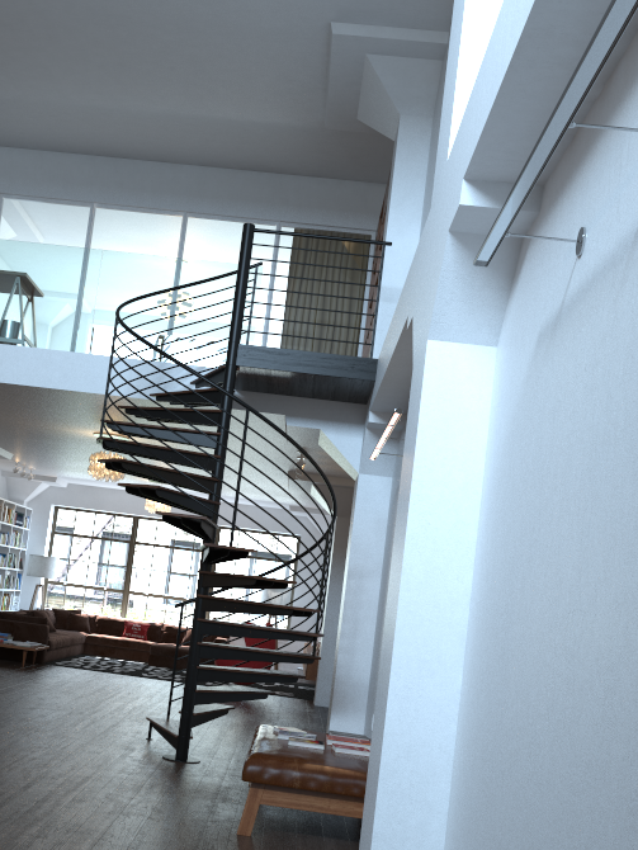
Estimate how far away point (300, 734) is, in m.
7.331
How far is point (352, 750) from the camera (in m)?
7.018
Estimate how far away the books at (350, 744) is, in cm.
736.5
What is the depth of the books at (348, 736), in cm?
768.1
